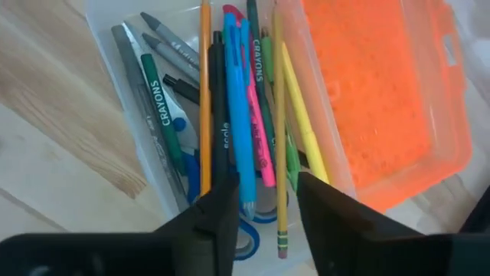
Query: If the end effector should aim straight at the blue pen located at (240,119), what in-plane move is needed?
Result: Approximately 1.4 centimetres to the left and 0.7 centimetres up.
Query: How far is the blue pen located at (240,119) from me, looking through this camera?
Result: The camera is 17.7 centimetres from the blue pen located at (240,119).
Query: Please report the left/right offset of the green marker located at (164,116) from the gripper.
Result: It's 6.7 centimetres to the left.
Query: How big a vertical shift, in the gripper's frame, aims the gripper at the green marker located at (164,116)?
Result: It's 1.0 centimetres up.
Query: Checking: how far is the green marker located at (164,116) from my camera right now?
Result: 17.2 centimetres, roughly.
